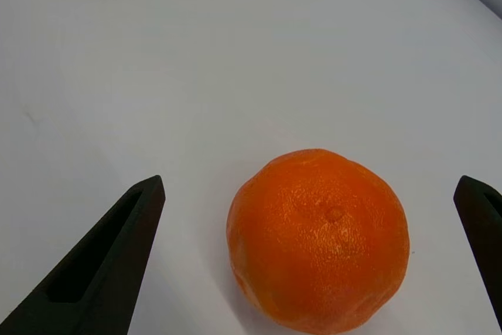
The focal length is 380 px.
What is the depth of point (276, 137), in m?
0.239
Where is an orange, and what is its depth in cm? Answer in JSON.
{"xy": [317, 224], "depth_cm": 13.9}
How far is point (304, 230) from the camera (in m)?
0.140
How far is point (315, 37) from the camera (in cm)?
28.7
